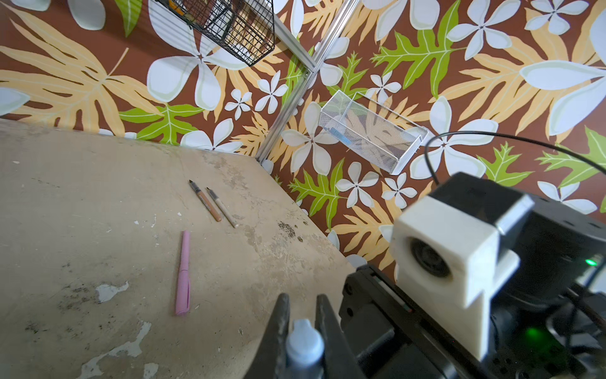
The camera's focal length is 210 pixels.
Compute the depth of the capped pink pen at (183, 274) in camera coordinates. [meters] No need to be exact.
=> About 0.31 meters
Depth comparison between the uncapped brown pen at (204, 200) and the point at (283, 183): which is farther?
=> The point at (283, 183)
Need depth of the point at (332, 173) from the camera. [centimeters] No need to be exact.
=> About 76 centimeters
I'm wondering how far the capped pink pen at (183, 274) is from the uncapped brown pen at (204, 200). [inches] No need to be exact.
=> About 7 inches
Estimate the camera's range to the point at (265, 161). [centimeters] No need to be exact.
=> About 90 centimeters
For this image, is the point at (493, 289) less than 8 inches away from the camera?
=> Yes
